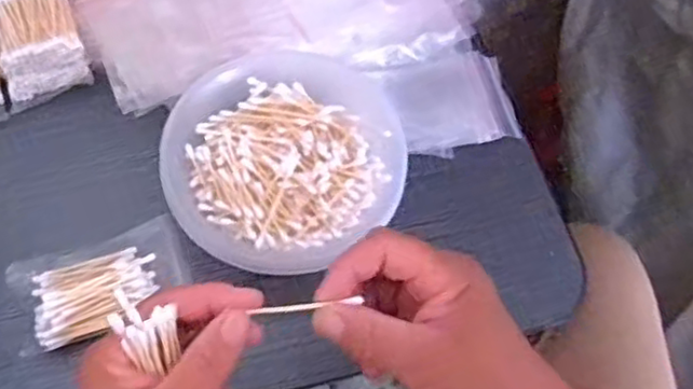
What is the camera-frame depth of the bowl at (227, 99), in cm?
52.3
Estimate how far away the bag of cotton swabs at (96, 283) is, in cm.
50.1
